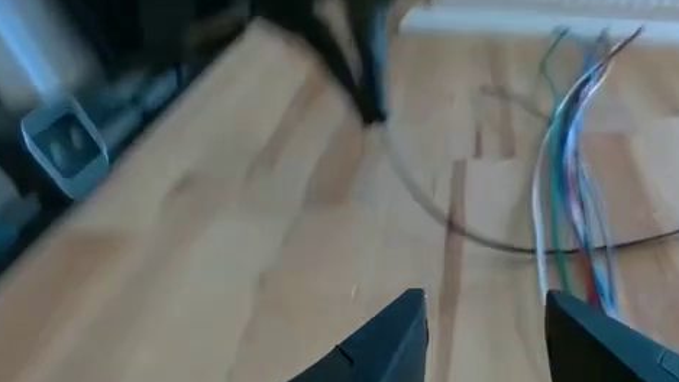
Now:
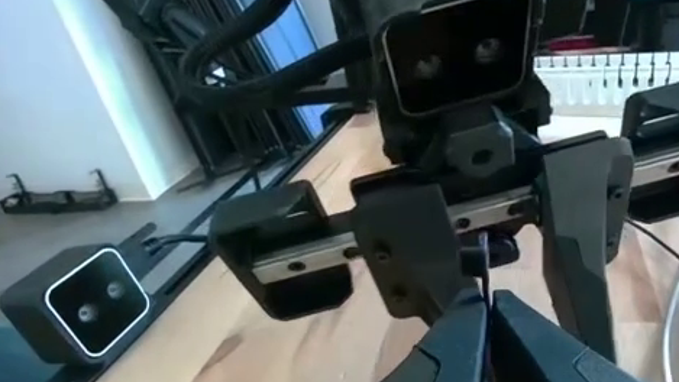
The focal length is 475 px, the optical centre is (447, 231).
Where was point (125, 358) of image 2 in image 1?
[94, 196]
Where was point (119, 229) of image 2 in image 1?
hidden
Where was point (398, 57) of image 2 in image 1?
moved
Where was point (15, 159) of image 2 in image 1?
out of view
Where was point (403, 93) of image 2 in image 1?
moved
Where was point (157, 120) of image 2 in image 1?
[35, 5]
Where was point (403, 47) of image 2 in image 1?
moved
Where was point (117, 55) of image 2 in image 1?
out of view
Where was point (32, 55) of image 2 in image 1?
out of view
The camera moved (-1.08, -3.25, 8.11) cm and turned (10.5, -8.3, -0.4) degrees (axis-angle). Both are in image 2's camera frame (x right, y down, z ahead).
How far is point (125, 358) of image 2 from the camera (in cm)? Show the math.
Same point in image 1: (94, 196)
Lens distortion: small
Corrected for the turn = (94, 196) rotated by (-10.5, 8.3, 0.4) degrees = (190, 281)
Disparity in y = 281 − 358 = -77 px
Pixels from centre = 281 − 231 = 50 px
Depth = (focal length × move down − pixels from centre × move ahead) ÷ disparity = (475 × (-3.25) − 50 × 8.11) ÷ (-77) = (-1543.75 − 405.5) ÷ (-77) = -1949.25 ÷ (-77) = 25.3 cm
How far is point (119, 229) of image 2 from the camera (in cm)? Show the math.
Same point in image 1: hidden, so can't triangulate
Depth ≈ 217.7 cm
